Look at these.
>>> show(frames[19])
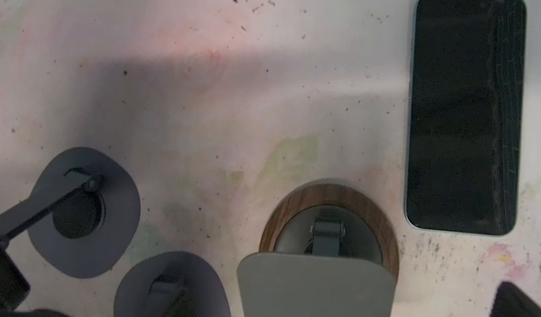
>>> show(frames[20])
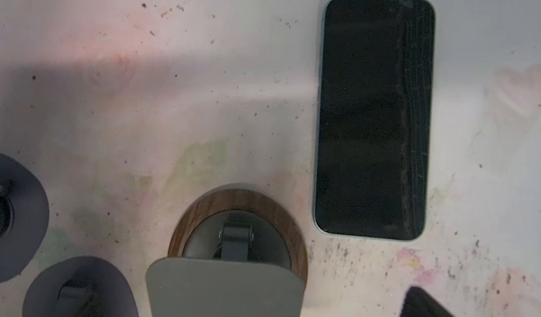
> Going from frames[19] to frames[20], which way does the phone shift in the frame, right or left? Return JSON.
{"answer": "left"}
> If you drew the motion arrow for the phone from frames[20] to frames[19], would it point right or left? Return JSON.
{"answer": "right"}
